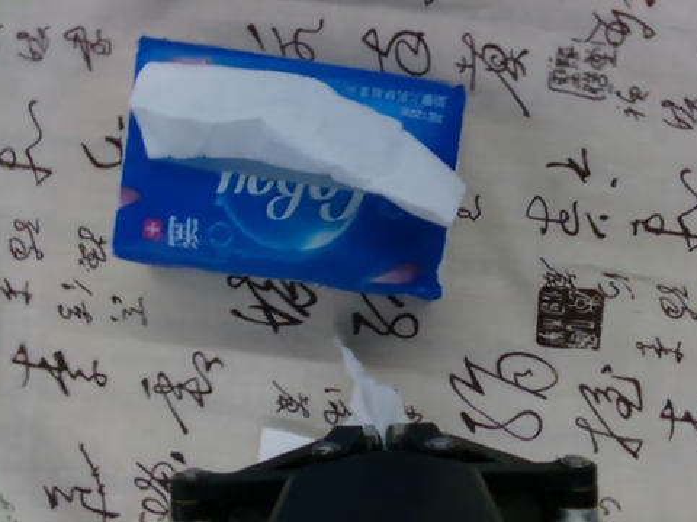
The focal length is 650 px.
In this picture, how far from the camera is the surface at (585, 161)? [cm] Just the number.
30.6
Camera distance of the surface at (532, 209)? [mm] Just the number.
311
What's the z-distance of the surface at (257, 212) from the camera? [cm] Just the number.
26.9
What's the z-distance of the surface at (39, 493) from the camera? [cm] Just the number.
32.6
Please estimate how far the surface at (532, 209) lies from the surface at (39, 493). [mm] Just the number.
274
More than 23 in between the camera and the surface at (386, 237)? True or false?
false
